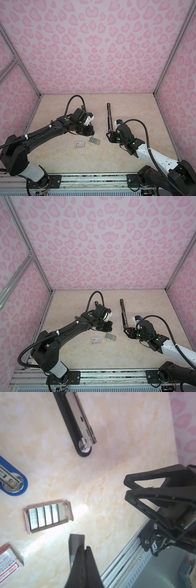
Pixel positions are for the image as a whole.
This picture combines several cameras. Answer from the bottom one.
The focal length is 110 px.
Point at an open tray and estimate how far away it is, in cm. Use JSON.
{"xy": [69, 510], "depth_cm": 22.5}
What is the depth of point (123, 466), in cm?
30.7
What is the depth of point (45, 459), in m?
0.201
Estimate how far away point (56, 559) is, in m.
0.222
